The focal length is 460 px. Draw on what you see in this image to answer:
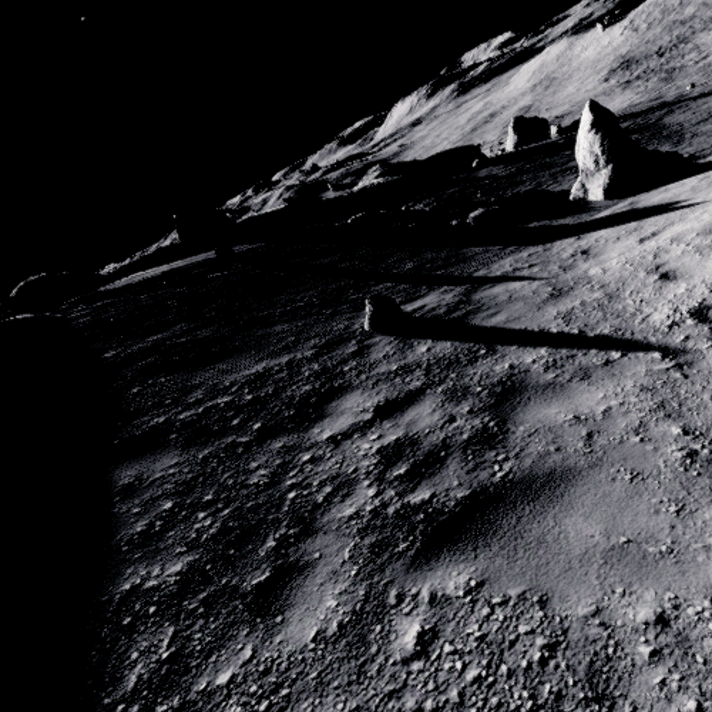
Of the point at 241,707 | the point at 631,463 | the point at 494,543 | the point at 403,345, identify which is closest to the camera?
the point at 241,707

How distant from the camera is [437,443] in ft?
12.9

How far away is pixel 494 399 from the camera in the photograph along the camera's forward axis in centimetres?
436

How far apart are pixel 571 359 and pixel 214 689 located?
4193 millimetres

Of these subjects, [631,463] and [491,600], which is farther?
[631,463]

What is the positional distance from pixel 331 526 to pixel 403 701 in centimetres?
143

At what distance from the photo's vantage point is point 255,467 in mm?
4381

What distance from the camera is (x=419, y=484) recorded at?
3481mm

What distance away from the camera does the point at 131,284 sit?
1581 centimetres

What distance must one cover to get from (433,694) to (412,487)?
1584 millimetres

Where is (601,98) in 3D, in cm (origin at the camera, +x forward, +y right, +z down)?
(6991, 3729, -3838)

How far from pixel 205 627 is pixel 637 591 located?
2.52 m

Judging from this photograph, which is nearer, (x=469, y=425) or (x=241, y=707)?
(x=241, y=707)

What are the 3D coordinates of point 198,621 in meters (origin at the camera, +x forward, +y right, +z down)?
(2.84, -1.00, 1.70)

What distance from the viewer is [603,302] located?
5.85 m

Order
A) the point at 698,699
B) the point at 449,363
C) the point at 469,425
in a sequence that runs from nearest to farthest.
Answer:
the point at 698,699, the point at 469,425, the point at 449,363

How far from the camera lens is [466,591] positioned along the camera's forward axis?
2455 millimetres

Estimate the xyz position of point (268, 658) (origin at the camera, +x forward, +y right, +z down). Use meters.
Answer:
(2.45, -0.49, 1.70)

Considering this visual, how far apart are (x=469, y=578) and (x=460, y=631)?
13.4 inches

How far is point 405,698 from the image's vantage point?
2.02 metres

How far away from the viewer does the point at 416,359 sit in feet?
19.1

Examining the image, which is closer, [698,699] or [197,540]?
[698,699]

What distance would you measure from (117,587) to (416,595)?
2.21 m
